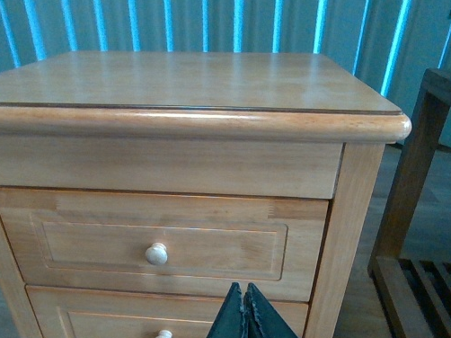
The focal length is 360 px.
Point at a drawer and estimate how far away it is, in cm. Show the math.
Position in the image: (75, 238)
Opposite edges: (8, 237), (319, 251)
Size in pixels = √((319 - 8)² + (251 - 237)²) = 311 px
Physical size ≈ 37.0 cm
Distance = focal length · physical size / size in pixels = 360 · 37.0 / 311 = 42.8 cm
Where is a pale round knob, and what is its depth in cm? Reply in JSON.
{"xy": [155, 255], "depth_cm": 39.9}
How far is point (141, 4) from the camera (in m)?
1.463
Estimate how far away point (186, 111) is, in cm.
32.4
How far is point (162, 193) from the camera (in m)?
0.383
